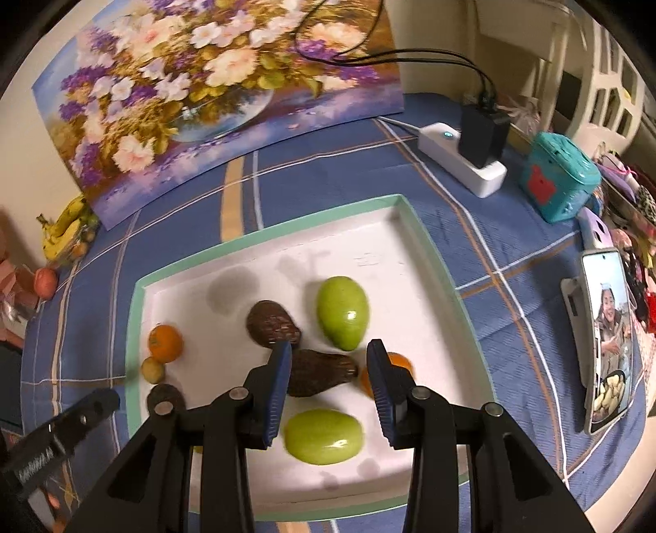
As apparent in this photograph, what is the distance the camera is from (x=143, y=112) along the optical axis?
0.23 metres

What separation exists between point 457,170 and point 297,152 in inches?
8.28

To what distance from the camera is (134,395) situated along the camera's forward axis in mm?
169

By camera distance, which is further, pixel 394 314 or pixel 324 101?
pixel 324 101

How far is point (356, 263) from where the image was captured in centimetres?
21.6

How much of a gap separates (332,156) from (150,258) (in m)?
0.27

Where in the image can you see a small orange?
[400, 361]

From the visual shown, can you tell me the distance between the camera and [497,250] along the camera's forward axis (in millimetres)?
197

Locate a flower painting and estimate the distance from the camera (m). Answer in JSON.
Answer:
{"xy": [213, 94], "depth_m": 0.255}

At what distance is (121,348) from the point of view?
0.726 ft

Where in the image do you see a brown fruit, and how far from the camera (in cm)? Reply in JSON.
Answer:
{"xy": [324, 371], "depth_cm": 15.5}

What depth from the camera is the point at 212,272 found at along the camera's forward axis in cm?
23.9

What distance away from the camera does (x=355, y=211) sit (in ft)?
0.71

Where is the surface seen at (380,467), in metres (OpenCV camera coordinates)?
(0.038, 0.131, 0.139)

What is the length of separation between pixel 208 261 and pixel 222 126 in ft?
0.73

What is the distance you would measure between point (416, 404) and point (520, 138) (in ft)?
1.48

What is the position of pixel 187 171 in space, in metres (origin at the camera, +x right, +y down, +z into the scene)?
(-0.222, -0.176, 0.328)

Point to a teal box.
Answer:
[562, 176]

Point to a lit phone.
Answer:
[607, 340]

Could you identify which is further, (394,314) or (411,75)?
(411,75)

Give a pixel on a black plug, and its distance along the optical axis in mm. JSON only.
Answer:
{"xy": [472, 156], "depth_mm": 213}

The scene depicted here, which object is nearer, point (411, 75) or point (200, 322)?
point (200, 322)

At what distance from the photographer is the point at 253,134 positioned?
317 millimetres
